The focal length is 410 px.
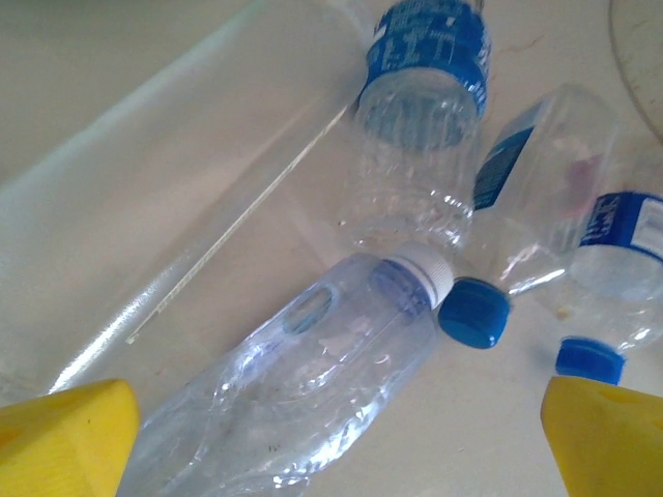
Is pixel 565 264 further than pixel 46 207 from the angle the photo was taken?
Yes

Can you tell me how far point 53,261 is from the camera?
0.513ft

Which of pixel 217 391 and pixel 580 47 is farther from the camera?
pixel 580 47

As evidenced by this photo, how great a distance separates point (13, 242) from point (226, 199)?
0.271ft

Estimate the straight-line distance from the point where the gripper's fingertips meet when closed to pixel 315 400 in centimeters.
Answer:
4.6

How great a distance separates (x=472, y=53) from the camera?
182 mm

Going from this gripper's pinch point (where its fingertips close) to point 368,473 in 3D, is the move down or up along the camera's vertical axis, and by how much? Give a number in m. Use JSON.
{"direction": "down", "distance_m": 0.069}

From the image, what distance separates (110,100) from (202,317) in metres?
0.103

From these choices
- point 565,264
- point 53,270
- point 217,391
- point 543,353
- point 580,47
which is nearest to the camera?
point 217,391

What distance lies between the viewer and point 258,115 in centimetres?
20.3

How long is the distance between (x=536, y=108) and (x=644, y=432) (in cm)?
20.6

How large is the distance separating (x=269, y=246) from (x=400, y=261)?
0.061 metres

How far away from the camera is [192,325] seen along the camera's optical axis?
0.171m

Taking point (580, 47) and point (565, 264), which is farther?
point (580, 47)

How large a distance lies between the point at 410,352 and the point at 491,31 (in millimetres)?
251

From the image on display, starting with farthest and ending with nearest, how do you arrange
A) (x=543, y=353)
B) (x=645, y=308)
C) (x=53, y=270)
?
(x=543, y=353)
(x=645, y=308)
(x=53, y=270)

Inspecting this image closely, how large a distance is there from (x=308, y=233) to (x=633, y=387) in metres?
0.244

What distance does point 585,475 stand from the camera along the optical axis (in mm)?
80

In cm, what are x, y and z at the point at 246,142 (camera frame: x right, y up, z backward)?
(-4.2, 5.1, -19.8)

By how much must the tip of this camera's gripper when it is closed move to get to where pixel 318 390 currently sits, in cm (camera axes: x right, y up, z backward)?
(-0.6, -1.3, -4.3)

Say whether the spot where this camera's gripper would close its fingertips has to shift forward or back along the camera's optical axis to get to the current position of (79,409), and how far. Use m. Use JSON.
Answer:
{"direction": "back", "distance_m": 0.018}

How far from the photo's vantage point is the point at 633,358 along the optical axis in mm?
274

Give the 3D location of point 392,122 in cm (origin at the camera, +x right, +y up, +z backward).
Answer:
(2.6, 5.5, -17.9)

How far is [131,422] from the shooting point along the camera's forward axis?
0.302 ft

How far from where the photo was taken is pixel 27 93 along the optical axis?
165 millimetres

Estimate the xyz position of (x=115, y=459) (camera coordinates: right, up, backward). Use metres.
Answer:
(-0.046, -0.045, -0.086)

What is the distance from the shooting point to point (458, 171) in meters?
0.172
